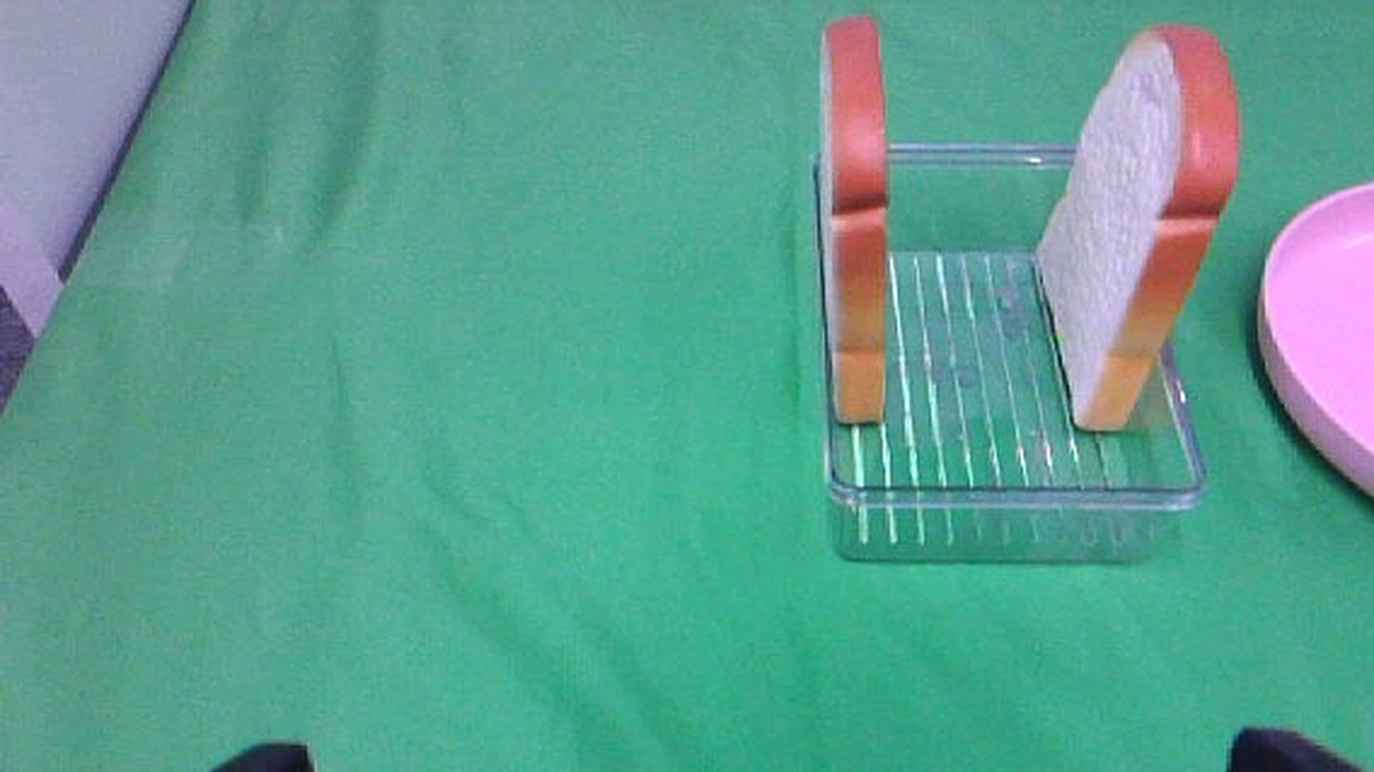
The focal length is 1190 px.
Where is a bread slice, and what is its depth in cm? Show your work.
Position in the image: (1152, 177)
Opposite edges: (1067, 376), (1208, 34)
Span in the image = sqrt((1208 - 1067)**2 + (376 - 34)**2) = 370 px
Actual span ~ 13.9 cm
Distance = focal length * actual span / span in the image = 1190 * 13.9 / 370 = 44.7 cm
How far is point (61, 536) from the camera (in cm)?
44.5
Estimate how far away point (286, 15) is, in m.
0.648
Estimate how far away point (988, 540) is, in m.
0.443
